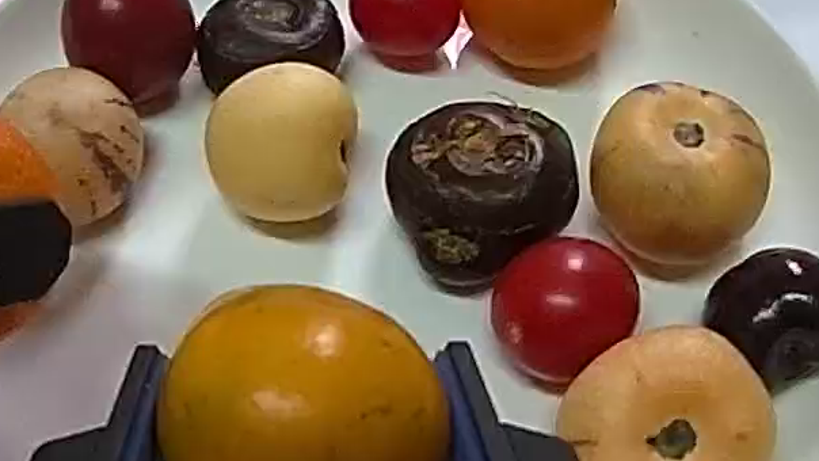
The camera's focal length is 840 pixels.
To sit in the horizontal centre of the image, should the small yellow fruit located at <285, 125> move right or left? right
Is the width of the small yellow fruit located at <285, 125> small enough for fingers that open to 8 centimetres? yes
